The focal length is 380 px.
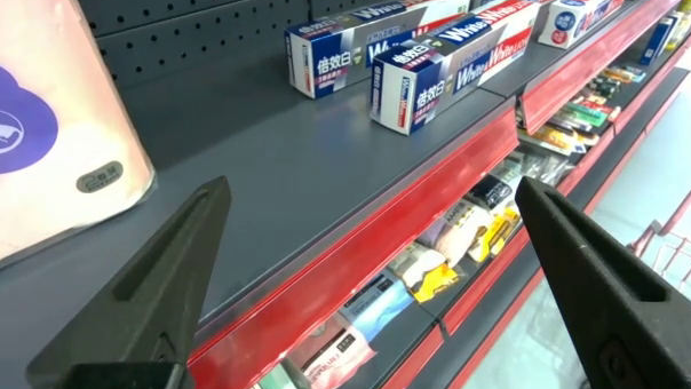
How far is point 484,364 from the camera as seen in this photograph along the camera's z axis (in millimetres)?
1057

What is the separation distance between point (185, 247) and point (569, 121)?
1.168 metres

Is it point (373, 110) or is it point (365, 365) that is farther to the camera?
point (365, 365)

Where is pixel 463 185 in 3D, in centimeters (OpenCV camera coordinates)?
(10.2, -0.7, 32.5)

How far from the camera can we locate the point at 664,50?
1.341 m

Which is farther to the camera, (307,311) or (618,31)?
(618,31)

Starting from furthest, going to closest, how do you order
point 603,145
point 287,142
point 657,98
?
point 657,98 → point 603,145 → point 287,142

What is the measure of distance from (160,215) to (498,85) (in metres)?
0.332

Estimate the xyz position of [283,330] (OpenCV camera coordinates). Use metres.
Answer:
(-0.036, 0.079, 0.217)

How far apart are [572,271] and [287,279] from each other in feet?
0.512

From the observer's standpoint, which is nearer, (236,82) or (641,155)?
(236,82)

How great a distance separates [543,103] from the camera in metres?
0.394

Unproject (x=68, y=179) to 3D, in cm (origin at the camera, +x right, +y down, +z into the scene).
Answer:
(-16.5, -0.9, 22.3)

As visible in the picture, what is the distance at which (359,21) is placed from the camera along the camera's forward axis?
14.30 inches

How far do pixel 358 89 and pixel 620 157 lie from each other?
148.0 cm

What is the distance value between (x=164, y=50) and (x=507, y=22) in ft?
1.176

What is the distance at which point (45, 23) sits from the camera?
0.188m

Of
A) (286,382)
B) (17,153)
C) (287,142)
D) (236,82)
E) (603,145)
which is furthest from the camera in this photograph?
(603,145)

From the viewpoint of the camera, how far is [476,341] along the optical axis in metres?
0.990

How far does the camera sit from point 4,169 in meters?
0.201

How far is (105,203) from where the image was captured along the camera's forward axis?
247mm

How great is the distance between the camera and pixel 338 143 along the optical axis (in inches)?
12.26

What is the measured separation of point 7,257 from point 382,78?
277mm
